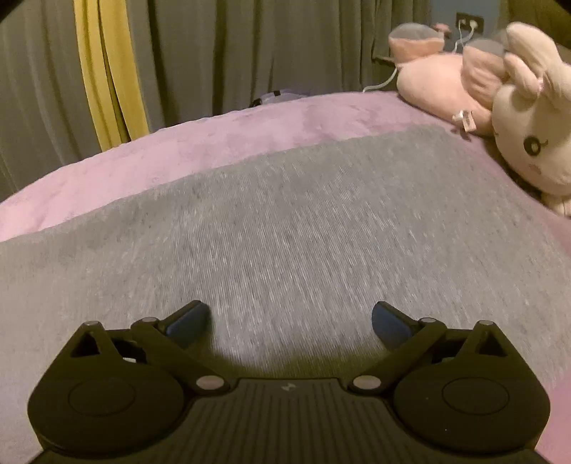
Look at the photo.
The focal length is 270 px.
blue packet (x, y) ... Not visible
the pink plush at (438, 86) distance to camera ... 32 cm
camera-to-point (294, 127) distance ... 31 cm
